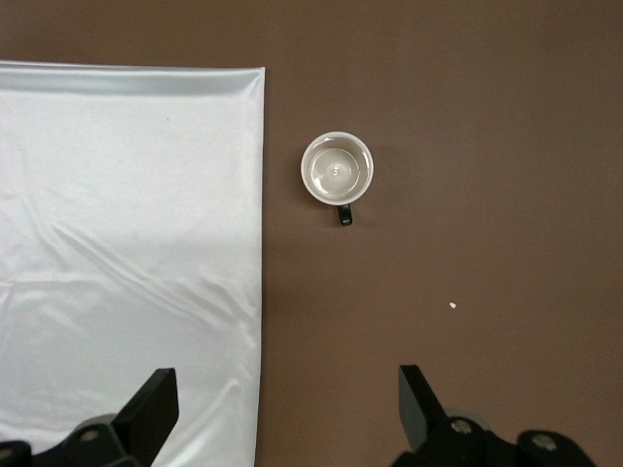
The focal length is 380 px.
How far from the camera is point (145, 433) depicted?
12.1 cm

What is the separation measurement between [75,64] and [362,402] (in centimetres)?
55.9

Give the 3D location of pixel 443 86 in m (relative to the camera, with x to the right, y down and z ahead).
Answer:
(0.152, -0.175, 0.440)

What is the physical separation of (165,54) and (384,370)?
48.1 cm

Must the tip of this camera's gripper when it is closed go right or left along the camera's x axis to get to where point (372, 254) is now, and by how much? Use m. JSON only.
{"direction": "right", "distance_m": 0.086}

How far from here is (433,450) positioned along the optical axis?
9.2 centimetres

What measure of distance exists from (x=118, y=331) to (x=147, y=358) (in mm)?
54

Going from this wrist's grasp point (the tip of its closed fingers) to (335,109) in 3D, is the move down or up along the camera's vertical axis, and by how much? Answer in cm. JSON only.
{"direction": "up", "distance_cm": 21.0}

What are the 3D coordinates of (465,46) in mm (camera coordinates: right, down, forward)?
(176, -219, 434)

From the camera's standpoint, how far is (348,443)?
0.53m

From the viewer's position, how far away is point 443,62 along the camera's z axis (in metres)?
0.44

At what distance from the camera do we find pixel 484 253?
0.47 metres

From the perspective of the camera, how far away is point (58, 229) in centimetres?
48.4

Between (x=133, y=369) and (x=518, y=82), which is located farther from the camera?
(x=133, y=369)

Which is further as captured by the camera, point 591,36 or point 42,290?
point 42,290

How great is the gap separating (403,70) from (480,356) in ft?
1.22

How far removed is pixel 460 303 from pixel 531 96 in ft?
0.86

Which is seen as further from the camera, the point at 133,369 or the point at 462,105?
the point at 133,369

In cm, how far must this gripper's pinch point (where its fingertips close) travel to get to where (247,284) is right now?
33.9

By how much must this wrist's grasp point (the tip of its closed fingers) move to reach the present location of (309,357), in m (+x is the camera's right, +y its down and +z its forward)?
(0.004, 0.108, 0.350)

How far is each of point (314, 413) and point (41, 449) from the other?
408 mm

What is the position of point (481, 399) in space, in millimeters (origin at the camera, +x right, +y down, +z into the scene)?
(221, 218, 494)

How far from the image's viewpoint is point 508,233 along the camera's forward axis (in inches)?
18.23

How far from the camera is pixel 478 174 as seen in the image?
45.4 cm

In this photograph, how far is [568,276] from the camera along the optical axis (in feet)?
1.54
